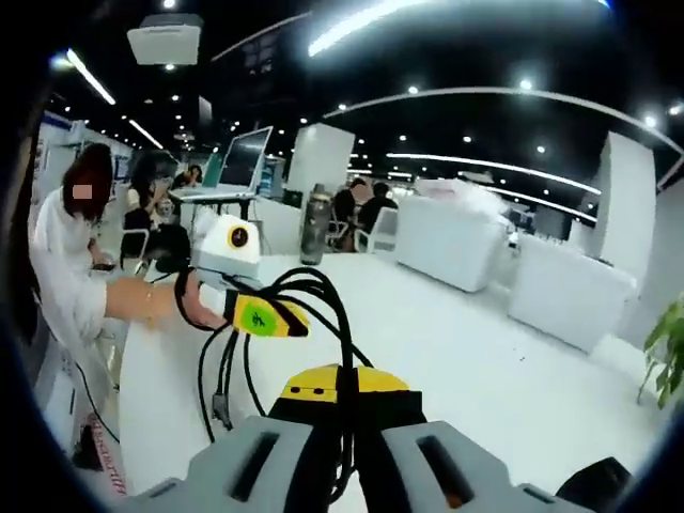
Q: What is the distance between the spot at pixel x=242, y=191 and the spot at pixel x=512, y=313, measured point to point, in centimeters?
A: 92.6 cm
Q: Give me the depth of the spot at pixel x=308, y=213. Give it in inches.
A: I'd say 25.9 in.
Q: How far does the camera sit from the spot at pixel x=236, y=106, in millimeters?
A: 694 mm from the camera.
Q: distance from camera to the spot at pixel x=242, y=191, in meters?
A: That's 0.669 m.
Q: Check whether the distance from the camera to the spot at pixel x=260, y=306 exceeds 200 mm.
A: no
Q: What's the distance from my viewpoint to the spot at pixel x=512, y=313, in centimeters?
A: It's about 52.0 cm away.
